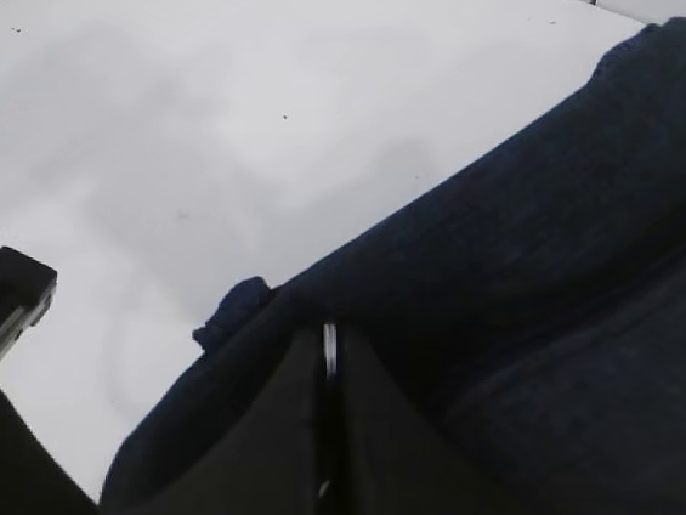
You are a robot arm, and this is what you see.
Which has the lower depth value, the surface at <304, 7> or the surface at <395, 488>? the surface at <395, 488>
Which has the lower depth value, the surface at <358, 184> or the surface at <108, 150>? the surface at <358, 184>
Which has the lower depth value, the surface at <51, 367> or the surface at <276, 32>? the surface at <51, 367>
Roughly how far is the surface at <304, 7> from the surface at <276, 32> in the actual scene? around 3.5 centimetres
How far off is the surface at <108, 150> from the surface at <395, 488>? around 42.1 centimetres
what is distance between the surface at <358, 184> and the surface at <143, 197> around 14.8 centimetres
